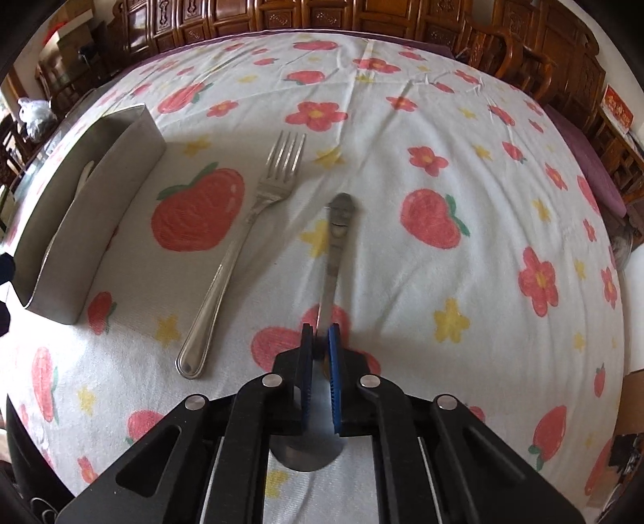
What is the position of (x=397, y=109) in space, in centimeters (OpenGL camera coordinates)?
(8.0, 16.9, -20.9)

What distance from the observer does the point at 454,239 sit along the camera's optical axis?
151mm

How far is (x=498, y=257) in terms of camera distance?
0.147 metres

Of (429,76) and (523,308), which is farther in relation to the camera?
(429,76)

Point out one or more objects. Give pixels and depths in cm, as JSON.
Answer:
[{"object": "metal fork", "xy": [238, 250], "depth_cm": 14.9}]

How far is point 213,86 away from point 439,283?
0.352 meters

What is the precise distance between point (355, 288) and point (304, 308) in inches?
1.20

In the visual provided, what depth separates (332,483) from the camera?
0.098m

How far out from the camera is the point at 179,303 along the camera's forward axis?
13.6 centimetres

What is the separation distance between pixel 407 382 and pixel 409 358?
0.013 metres

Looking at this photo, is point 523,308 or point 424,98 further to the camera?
point 424,98

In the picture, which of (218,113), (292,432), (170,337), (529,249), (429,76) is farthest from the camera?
(429,76)

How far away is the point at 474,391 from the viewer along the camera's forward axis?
0.115 metres

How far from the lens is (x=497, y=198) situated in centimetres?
16.7

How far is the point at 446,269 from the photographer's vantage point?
0.471ft

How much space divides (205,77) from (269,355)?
15.54 inches

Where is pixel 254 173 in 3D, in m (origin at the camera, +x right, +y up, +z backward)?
(-0.050, 0.075, -0.173)

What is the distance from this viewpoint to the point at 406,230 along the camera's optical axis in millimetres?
153
